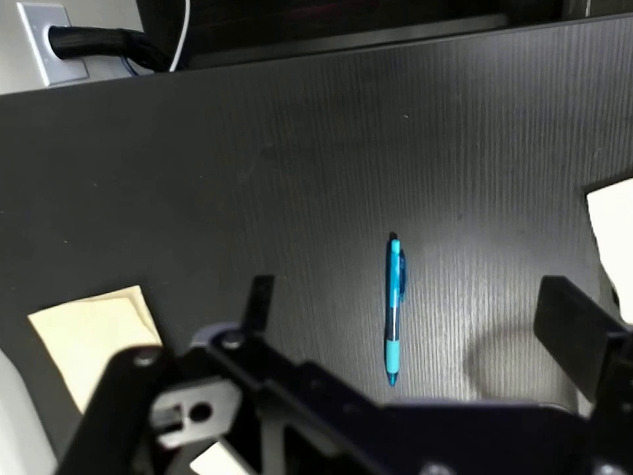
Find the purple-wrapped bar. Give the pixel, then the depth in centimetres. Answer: Purple-wrapped bar not found
More than 20 cm between the camera and the point at x=326, y=264? Answer: Yes
